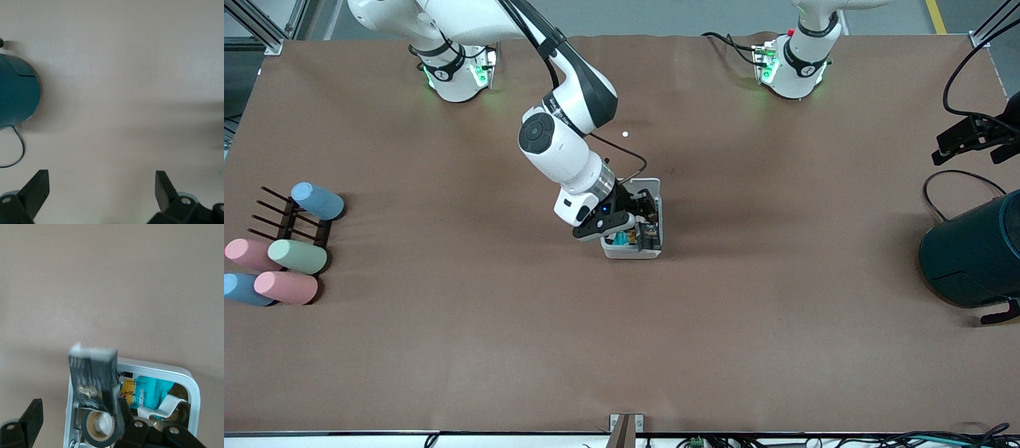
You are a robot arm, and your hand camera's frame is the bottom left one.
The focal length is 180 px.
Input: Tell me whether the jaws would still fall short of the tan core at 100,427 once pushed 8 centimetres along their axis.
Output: no
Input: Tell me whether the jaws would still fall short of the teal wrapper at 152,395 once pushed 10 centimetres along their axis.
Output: no
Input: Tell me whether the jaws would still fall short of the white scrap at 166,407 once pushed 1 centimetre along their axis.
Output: yes
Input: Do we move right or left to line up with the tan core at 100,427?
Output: Right!
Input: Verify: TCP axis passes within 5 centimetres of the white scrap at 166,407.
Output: no
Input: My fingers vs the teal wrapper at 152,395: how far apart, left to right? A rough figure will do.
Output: Close to 0.08 metres right.
